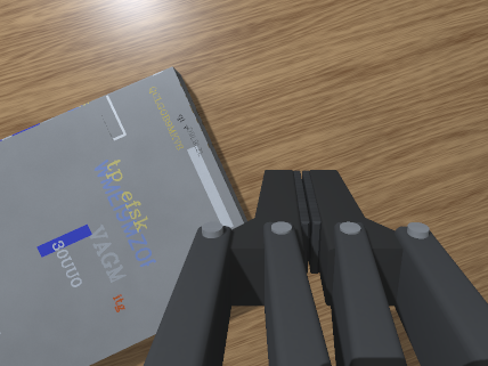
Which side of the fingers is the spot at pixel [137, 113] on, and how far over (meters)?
Left: 0.101 meters.

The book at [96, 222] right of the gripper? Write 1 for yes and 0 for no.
0

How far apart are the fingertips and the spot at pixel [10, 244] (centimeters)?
23.3 centimeters.

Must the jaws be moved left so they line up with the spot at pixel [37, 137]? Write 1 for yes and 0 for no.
1

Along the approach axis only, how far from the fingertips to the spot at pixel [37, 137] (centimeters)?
13.4 centimeters.

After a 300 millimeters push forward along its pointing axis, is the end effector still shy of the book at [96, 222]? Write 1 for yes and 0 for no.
0

